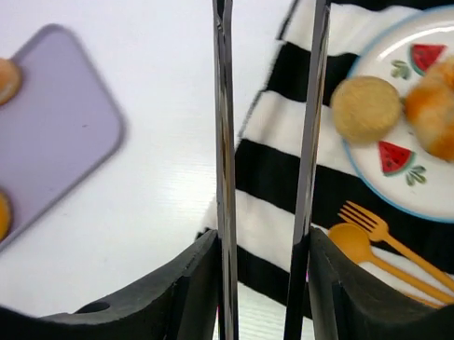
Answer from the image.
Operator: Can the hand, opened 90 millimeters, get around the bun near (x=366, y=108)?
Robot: Yep
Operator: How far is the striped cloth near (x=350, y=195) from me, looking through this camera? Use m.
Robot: 0.364 meters
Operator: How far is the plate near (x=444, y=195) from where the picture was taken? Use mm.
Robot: 342 millimeters
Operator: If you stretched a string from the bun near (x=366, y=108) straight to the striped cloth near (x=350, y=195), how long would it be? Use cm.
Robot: 8.5 centimeters
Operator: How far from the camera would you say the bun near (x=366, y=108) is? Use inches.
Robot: 13.3 inches
